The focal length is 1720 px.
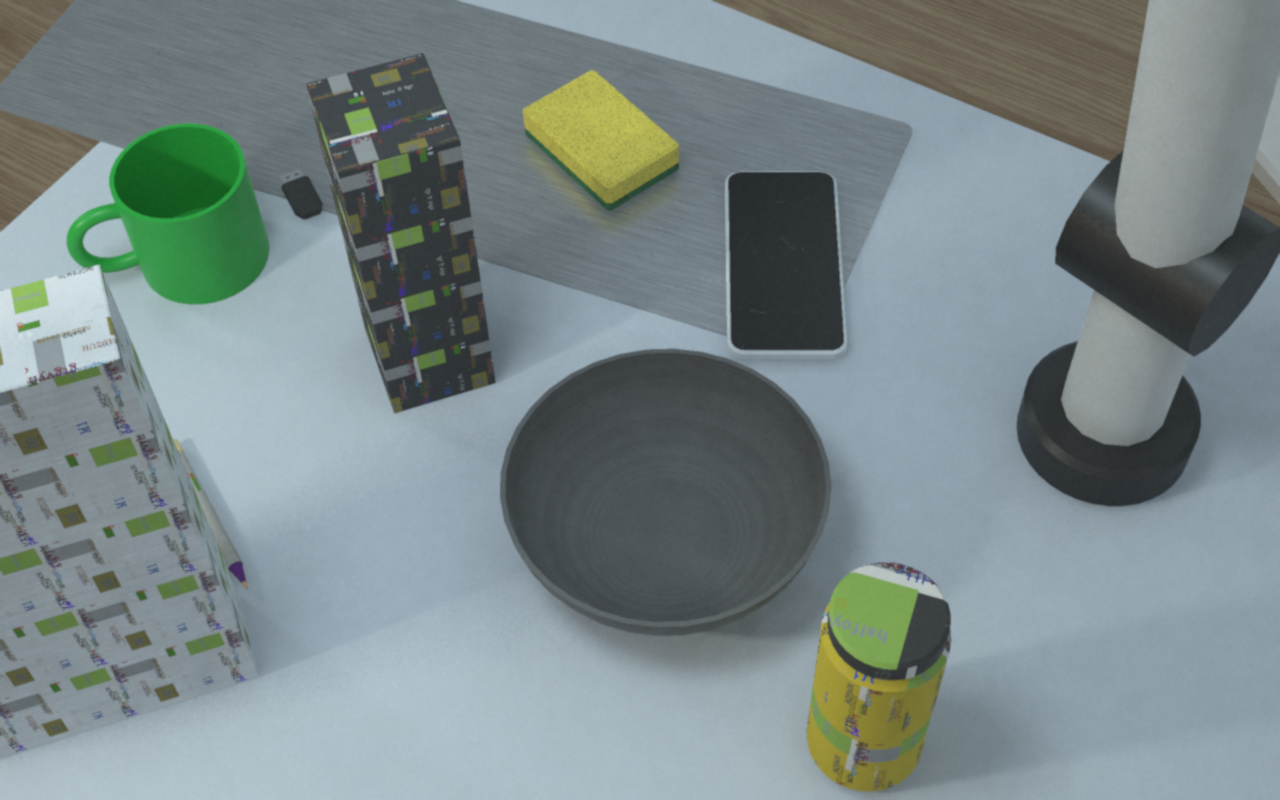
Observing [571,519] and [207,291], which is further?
[207,291]

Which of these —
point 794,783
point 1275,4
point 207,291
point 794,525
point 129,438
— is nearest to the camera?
point 1275,4

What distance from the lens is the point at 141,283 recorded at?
110.4 centimetres

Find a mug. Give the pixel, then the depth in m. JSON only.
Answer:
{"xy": [176, 188], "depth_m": 1.115}

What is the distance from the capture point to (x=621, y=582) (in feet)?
3.160

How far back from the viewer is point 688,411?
3.305 feet

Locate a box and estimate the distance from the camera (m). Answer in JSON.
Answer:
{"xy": [406, 228], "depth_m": 0.917}

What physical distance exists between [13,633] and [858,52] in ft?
6.177

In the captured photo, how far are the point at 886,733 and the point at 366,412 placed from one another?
38.6cm

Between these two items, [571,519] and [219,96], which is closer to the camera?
[571,519]

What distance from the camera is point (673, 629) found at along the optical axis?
89.0 cm

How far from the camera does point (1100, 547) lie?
3.203 feet

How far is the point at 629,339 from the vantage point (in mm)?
1070

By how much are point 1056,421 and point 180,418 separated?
0.521m

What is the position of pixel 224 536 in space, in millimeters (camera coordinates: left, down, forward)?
(237, 78, 981)

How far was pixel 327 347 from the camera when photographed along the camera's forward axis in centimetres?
107.1

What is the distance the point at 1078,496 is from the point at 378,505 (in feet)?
1.329

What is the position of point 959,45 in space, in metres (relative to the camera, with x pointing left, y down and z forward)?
(-0.465, -0.516, 2.500)

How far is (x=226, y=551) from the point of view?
975 mm
